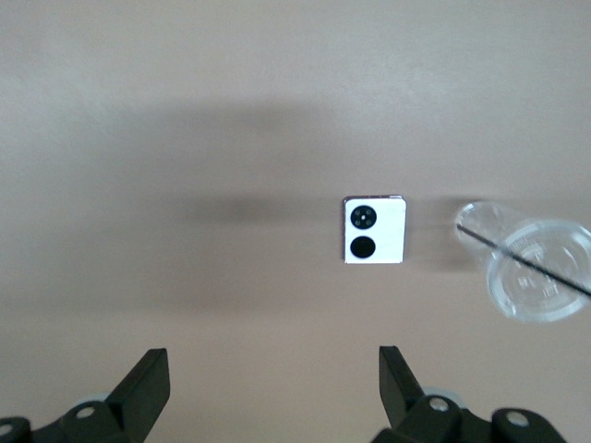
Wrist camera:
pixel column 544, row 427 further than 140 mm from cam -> no
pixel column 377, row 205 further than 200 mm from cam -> yes
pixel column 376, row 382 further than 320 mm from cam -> yes
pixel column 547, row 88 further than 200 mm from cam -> yes
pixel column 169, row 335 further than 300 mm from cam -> yes
